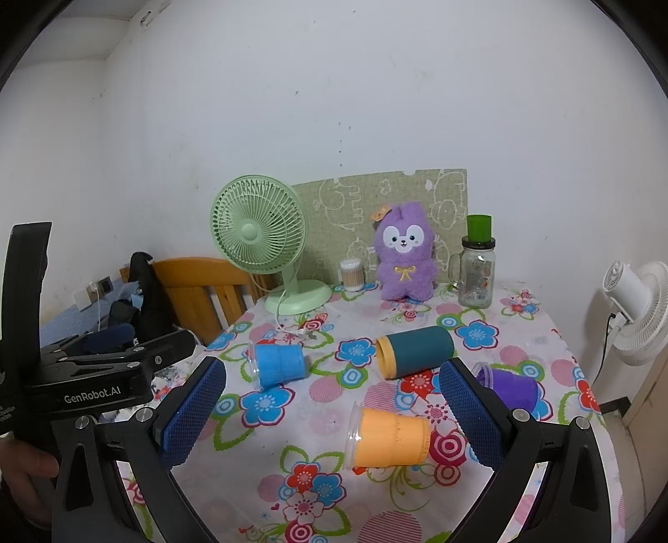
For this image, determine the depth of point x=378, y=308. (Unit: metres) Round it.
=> 0.56 metres from the camera.
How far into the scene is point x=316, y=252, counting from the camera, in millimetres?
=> Approximately 705 millimetres.
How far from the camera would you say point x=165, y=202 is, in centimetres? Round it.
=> Around 79 centimetres.
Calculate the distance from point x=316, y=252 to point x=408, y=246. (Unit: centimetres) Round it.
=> About 27 centimetres apart.
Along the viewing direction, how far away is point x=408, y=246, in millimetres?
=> Depth: 534 millimetres.
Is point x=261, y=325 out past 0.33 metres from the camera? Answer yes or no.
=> yes
